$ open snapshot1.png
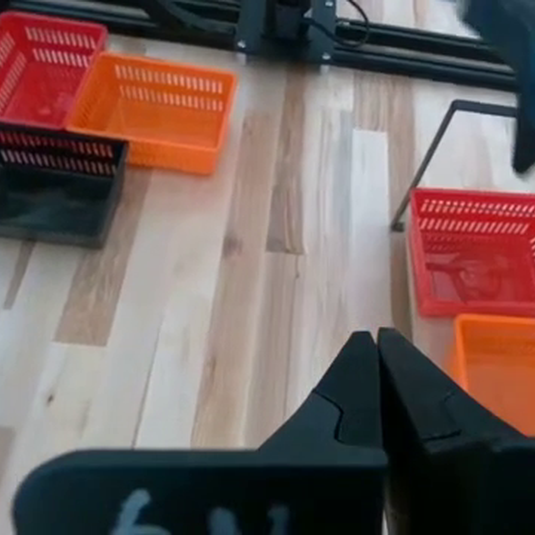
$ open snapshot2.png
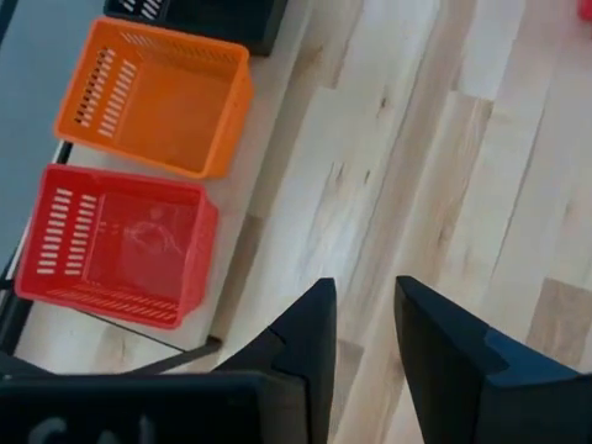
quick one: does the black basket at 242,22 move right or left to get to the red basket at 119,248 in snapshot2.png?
Left

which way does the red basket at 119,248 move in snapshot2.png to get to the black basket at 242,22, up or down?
Up

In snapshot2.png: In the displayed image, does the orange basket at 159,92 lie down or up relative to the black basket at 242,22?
Down

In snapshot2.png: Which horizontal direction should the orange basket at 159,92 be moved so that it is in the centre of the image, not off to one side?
Right

